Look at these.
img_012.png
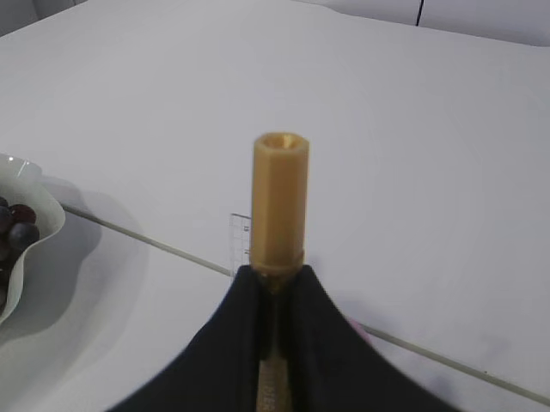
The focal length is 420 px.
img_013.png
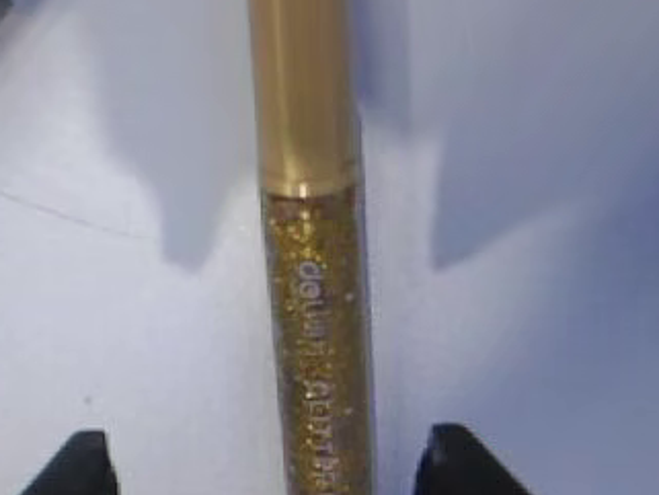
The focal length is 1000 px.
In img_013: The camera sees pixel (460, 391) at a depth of 16.6 centimeters.
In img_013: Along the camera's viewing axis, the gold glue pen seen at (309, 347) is 14.7 centimeters out.
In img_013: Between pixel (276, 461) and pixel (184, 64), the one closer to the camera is pixel (184, 64).
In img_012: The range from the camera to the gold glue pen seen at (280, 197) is 9.5 centimeters.
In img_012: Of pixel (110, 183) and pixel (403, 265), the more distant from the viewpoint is pixel (110, 183).
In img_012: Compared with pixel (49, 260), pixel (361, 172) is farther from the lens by 7.8 centimeters.
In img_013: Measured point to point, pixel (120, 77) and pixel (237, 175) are 2.2 centimeters apart.
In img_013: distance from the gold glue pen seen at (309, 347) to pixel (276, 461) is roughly 3.4 centimeters
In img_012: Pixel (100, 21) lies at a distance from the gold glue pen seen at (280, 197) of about 73.7 centimeters.
